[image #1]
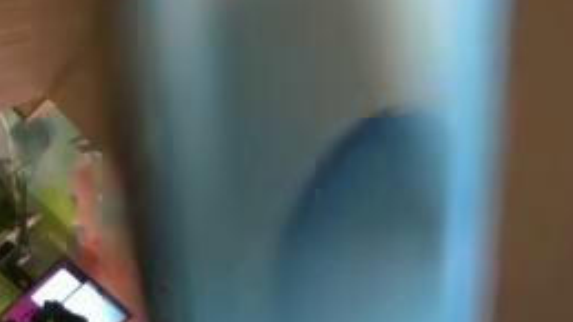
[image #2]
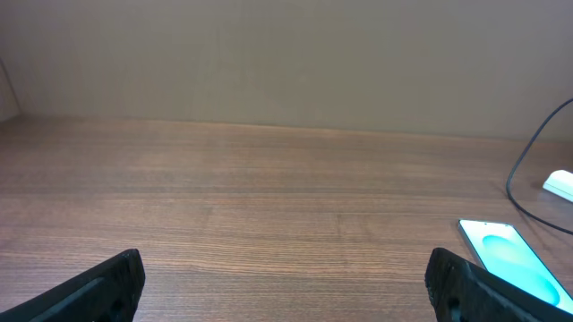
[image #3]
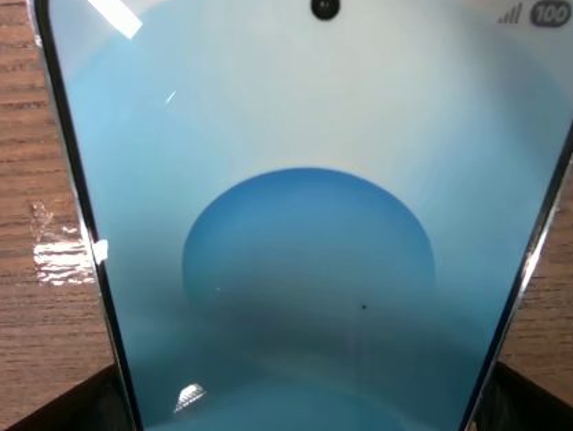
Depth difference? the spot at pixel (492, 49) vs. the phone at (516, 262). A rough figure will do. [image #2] 24 centimeters
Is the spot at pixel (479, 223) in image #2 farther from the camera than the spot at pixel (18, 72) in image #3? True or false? true
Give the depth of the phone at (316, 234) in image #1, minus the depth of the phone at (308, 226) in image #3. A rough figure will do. 3 centimeters
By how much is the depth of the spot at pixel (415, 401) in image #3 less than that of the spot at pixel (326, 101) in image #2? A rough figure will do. 54 centimeters
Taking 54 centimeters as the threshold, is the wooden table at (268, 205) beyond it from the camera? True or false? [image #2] false
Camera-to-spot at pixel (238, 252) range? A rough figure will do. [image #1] 9 centimeters
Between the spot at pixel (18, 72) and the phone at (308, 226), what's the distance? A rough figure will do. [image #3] 5 centimeters
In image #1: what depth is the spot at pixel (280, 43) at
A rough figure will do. 9 centimeters
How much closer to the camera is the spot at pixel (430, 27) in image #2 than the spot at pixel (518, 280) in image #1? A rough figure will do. 34 centimeters
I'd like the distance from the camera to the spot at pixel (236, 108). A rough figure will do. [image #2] 63 centimeters
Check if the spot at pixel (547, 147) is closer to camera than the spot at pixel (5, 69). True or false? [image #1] false
